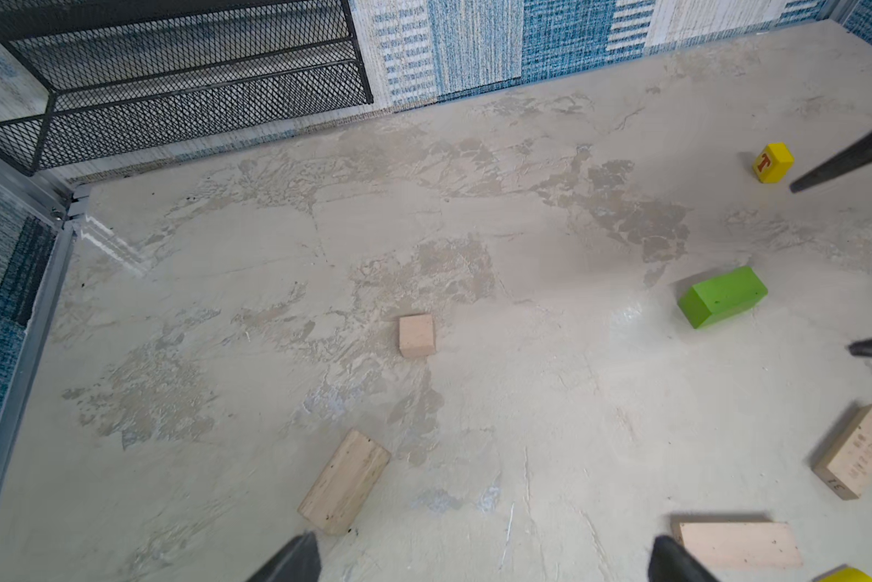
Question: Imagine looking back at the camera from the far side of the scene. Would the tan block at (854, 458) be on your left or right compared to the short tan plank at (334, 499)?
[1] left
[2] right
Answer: [1] left

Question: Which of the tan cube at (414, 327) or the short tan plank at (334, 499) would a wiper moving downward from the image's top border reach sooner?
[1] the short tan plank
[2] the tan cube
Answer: [2] the tan cube

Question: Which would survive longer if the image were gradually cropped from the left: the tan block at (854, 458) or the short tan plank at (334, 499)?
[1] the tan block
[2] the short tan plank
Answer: [1] the tan block

